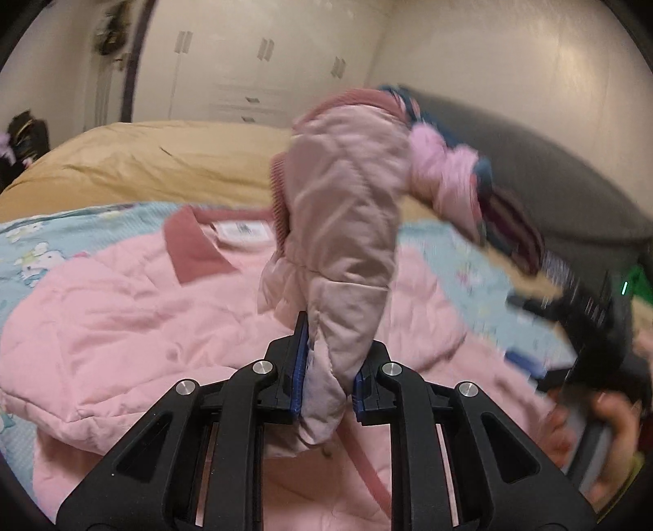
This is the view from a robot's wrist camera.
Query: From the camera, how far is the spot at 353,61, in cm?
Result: 208.4
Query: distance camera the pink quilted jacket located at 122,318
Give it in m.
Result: 0.177
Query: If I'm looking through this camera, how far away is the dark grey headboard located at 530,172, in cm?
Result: 96.2
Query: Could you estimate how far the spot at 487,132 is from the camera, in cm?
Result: 116.2
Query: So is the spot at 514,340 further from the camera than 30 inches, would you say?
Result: no
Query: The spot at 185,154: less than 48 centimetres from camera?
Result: no
